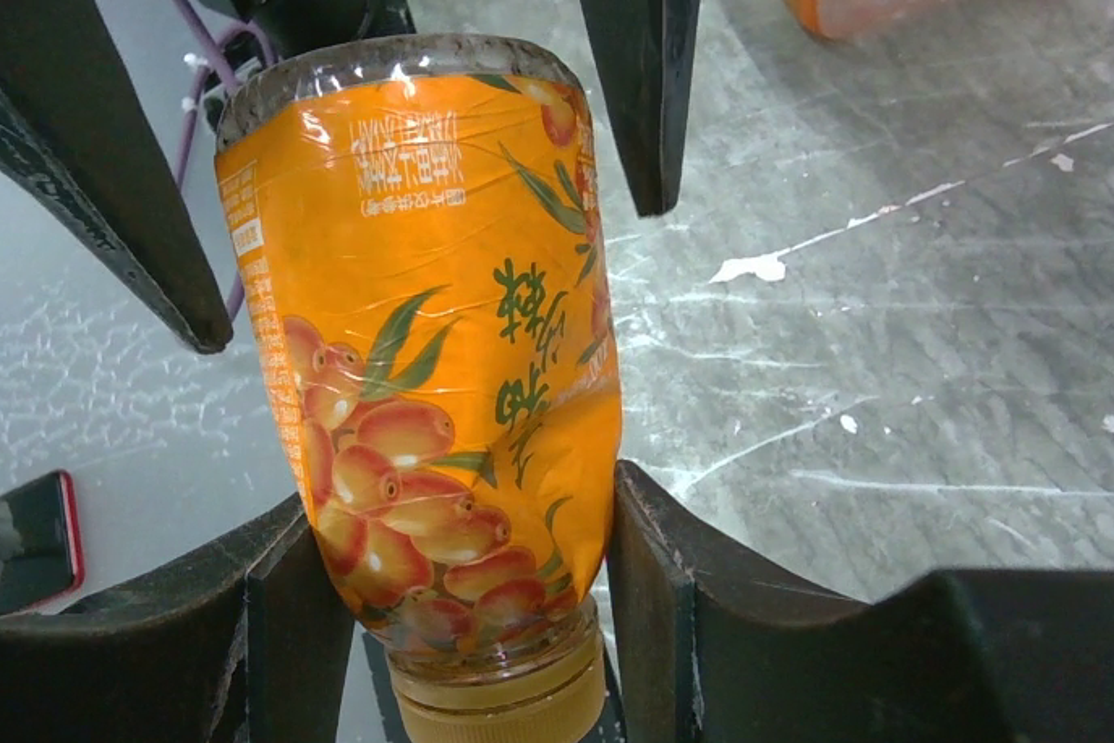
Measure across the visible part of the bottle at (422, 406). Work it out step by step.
Actual span ≈ 5.5 cm
Edges: (278, 422), (617, 385)
Span in the image = sqrt((617 - 278)^2 + (422 - 385)^2) = 341 px
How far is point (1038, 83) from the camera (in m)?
0.304
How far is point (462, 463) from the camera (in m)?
0.096
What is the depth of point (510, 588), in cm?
10.7
